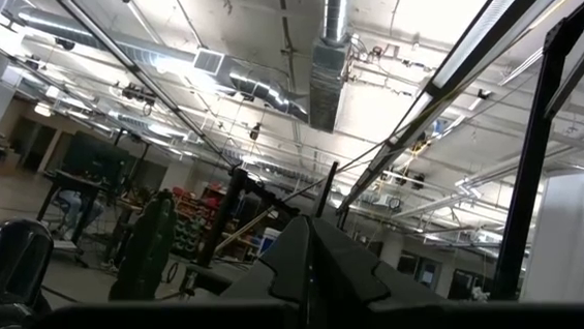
The depth of point (428, 161) is 4.23m.
By my estimate, point (452, 280) is 4.29m from the camera.
The distance between the lens and point (310, 238) is 0.09m.
From where the picture was taken, point (350, 18) is about 2.55m away.
A straight line from point (402, 46) to point (350, 18) would be 0.45m long.
The distance from the camera to point (456, 144) is 3.59m.
Of point (139, 167) and point (402, 46), the camera is farther from point (139, 167).
